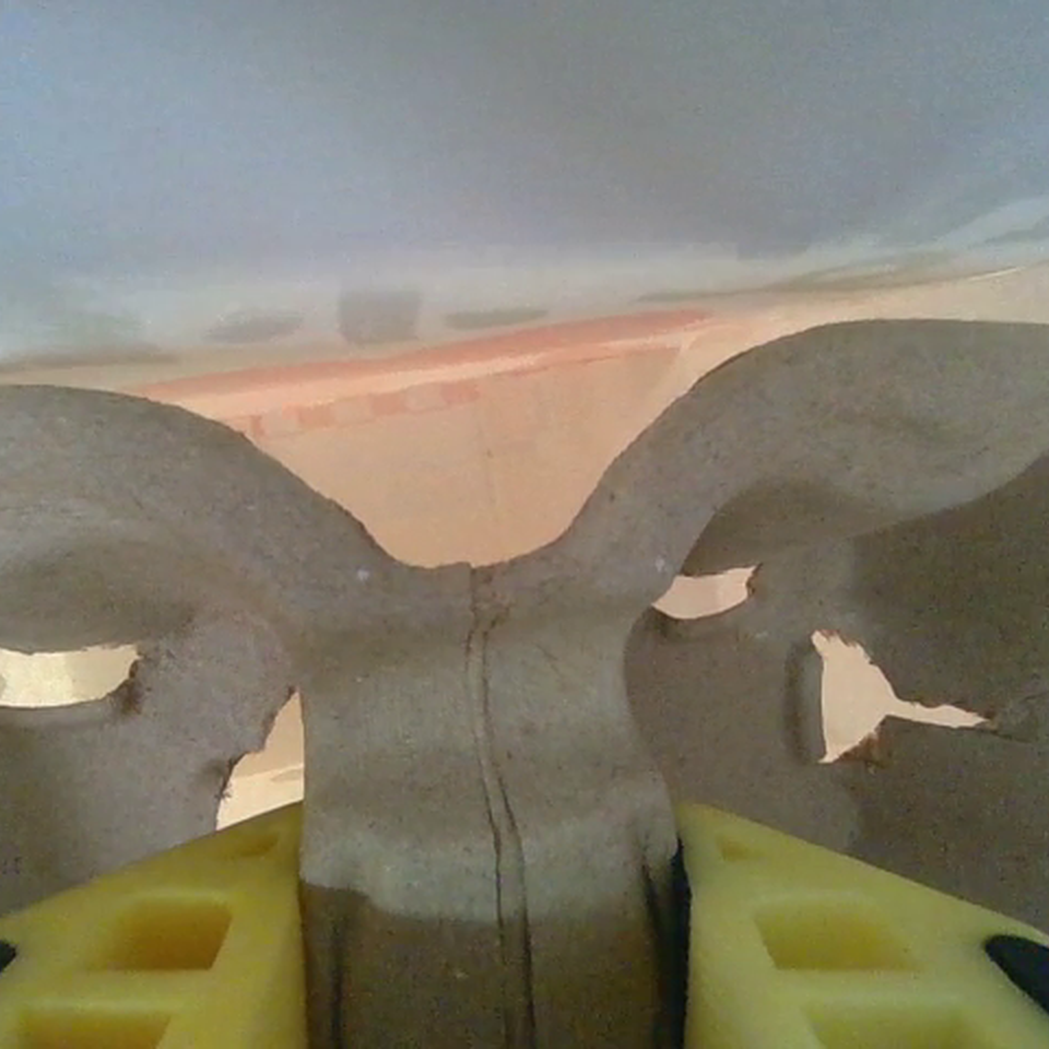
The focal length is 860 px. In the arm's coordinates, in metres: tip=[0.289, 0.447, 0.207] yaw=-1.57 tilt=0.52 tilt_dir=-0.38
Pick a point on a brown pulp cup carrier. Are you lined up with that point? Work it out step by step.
Brown pulp cup carrier: at (475, 658)
Going straight down, the gripper lands at: (495, 851)
Offset right in the image: about -0.005 m
Offset up in the image: about 0.023 m
Image right, in the arm's axes = (cos(yaw), sin(yaw)) = (cos(-1.57), sin(-1.57)) = (0.001, -1.000)
Image up, in the arm's axes = (-sin(yaw), cos(yaw)) = (1.000, 0.001)
Move = offset right * image right + offset up * image up = -0.005 * (0.001, -1.000) + 0.023 * (1.000, 0.001) = (0.023, 0.005) m
Target = tip + move = (0.289, 0.447) + (0.023, 0.005) = (0.312, 0.452) m
Distance to move = sqrt(0.023^2 + 0.005^2) = 0.024 m
Lined up (within 0.02 m)? 0.024 >= 0.02, so no
